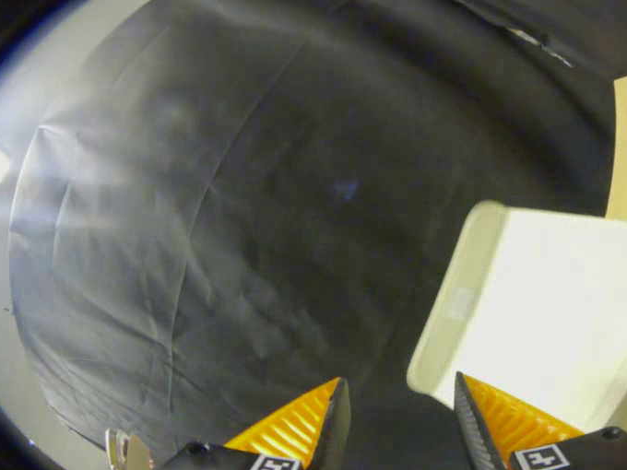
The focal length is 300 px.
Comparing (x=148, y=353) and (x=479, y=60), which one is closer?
(x=479, y=60)

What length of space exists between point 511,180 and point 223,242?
0.480 metres

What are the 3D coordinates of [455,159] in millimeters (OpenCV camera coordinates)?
(214, -141, 422)

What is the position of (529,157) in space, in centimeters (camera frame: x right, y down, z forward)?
(35.6, -16.8, 40.8)

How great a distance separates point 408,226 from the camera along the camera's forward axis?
1.448 feet

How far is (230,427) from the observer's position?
0.470 m

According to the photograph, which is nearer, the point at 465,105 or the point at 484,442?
the point at 484,442

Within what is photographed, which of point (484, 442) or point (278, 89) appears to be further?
point (278, 89)

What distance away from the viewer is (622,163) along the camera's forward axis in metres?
0.282

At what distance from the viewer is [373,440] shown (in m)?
0.449

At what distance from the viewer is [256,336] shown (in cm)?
47.1

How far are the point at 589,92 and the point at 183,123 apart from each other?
2.642 ft

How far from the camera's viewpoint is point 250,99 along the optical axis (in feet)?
1.508

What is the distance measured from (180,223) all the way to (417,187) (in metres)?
0.387

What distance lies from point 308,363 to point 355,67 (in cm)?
56.6

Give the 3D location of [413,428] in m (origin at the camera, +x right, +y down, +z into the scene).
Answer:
(0.162, 0.419, 0.438)

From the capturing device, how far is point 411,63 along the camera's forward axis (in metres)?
0.418

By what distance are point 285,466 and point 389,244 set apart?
412mm

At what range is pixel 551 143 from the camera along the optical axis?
0.402 metres

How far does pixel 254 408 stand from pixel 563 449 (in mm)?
552

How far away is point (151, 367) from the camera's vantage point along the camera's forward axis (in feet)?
1.619
